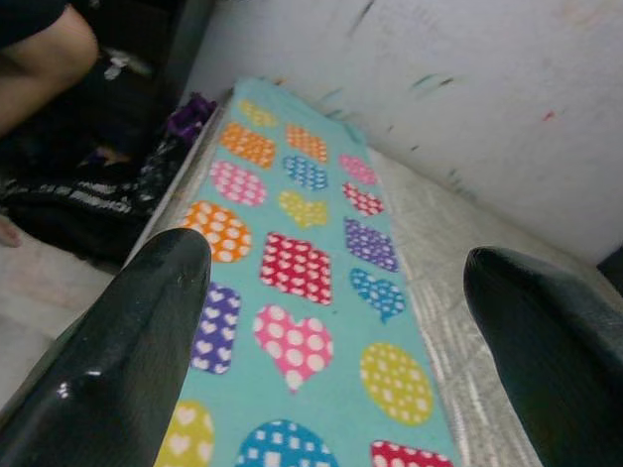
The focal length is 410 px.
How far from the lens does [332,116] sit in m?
1.335

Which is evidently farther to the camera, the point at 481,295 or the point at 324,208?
the point at 324,208

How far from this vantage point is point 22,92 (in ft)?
2.440

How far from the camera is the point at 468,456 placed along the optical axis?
1.893ft

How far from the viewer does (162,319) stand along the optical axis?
70 millimetres

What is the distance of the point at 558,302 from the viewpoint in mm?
69

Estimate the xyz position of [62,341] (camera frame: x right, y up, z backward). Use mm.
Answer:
(-37, -16, -61)

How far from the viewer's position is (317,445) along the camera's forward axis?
47.0cm

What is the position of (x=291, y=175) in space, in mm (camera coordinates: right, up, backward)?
(-44, 129, -908)

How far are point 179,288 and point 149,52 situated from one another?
0.989m

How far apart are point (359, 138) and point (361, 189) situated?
0.981 ft

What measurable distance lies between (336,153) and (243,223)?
0.518 m

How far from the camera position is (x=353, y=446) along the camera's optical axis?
0.492m

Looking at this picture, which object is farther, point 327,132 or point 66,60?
point 327,132

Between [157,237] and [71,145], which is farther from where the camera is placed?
[71,145]

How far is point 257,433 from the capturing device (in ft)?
1.458

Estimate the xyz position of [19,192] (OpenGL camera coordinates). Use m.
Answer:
(-0.661, 0.092, -0.922)

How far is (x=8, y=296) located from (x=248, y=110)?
0.666 metres

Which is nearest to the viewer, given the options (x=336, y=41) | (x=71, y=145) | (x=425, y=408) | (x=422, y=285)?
(x=425, y=408)

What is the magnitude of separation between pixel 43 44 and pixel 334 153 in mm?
688

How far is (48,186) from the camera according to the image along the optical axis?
3.047 ft

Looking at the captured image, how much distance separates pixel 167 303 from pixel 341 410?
50.3 centimetres

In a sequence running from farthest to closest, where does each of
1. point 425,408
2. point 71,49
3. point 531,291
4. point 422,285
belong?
1. point 422,285
2. point 71,49
3. point 425,408
4. point 531,291
